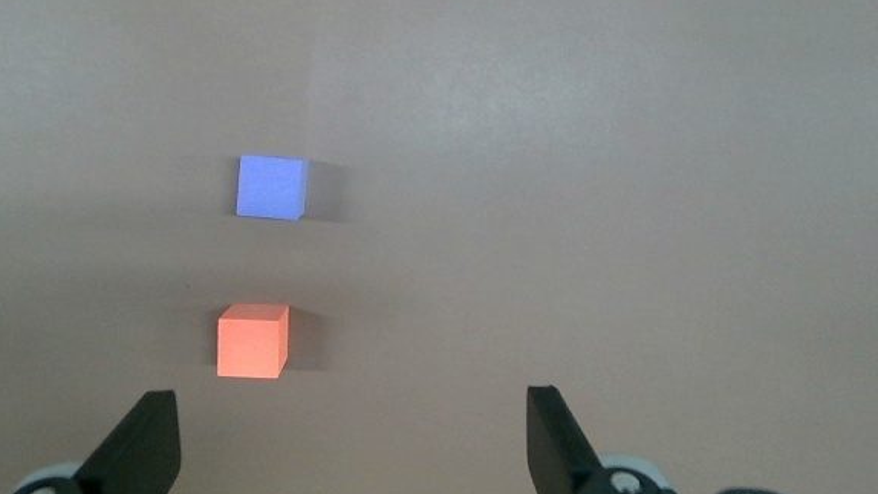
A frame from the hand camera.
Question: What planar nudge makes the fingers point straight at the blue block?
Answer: That's 10.4 cm to the left and 1.3 cm up.

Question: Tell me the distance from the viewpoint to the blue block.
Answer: 58.1 cm from the camera.

